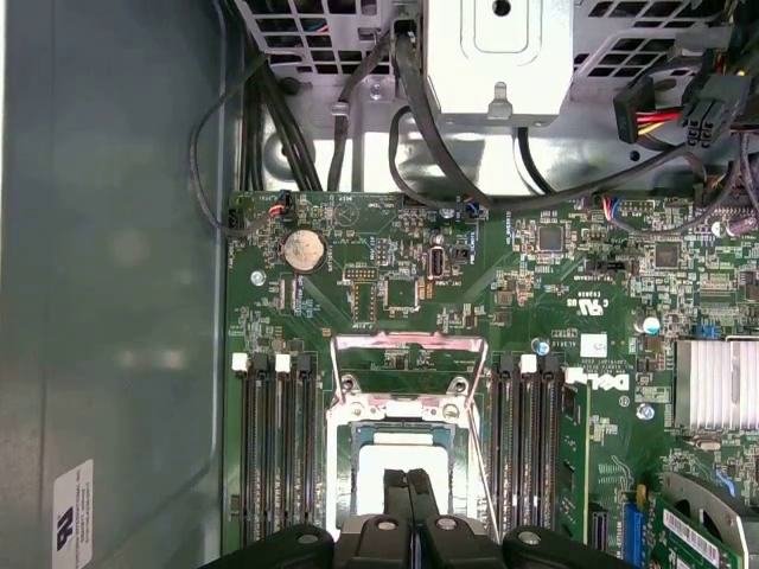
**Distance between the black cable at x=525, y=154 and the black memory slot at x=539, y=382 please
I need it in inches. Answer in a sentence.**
Measured point to point, the black cable at x=525, y=154 and the black memory slot at x=539, y=382 are 4.5 inches apart.

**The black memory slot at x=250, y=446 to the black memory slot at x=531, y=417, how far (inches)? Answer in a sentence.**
The black memory slot at x=250, y=446 and the black memory slot at x=531, y=417 sit about 5.5 inches from each other.

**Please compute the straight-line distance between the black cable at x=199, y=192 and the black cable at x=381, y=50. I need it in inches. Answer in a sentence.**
The estimated distance from the black cable at x=381, y=50 to the black cable at x=199, y=192 is 4.0 inches.

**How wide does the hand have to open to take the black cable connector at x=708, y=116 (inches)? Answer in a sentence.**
To fit around the black cable connector at x=708, y=116, the fingers should spread 0.6 inches.

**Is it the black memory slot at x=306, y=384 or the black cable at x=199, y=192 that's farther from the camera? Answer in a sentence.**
Measured from the camera, the farther of the black memory slot at x=306, y=384 and the black cable at x=199, y=192 is the black memory slot.

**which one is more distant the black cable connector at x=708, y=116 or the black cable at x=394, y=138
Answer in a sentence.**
Seen from the camera, of the black cable connector at x=708, y=116 and the black cable at x=394, y=138 the further one is the black cable.

